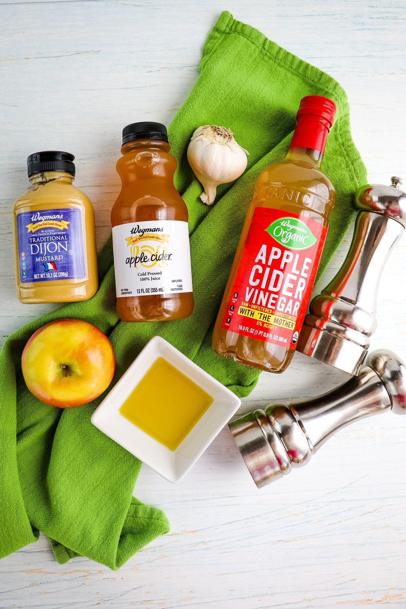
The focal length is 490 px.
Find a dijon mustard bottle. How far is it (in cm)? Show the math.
Position in the image: (54, 234)
Opposite edges: (49, 150), (56, 301)
Size in the image = √((56 − 49)² + (301 − 150)²) = 151 px
True size ≈ 12.5 cm
Distance = focal length × true size ÷ size in the image = 490 × 12.5 ÷ 151 = 40.6 cm
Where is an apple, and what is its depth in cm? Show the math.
Position in the image: (67, 363)
Opposite edges: (22, 374), (112, 351)
Size in the image = √((112 − 22)² + (374 − 351)²) = 93 px
True size ≈ 7.7 cm
Distance = focal length × true size ÷ size in the image = 490 × 7.7 ÷ 93 = 40.6 cm
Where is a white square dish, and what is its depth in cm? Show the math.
Position in the image: (147, 442)
Opposite edges: (95, 409), (229, 419)
Size in the image = √((229 − 95)² + (419 − 409)²) = 134 px
True size ≈ 11.6 cm
Distance = focal length × true size ÷ size in the image = 490 × 11.6 ÷ 134 = 42.4 cm
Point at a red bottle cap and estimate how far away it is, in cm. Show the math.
Position in the image: (313, 122)
Opposite edges: (305, 147), (321, 96)
Size in the image = √((321 − 305)² + (147 − 96)²) = 53 px
True size ≈ 4.2 cm
Distance = focal length × true size ÷ size in the image = 490 × 4.2 ÷ 53 = 38.8 cm
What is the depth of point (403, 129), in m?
0.471
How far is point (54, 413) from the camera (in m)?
0.452
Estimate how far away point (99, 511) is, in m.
0.443
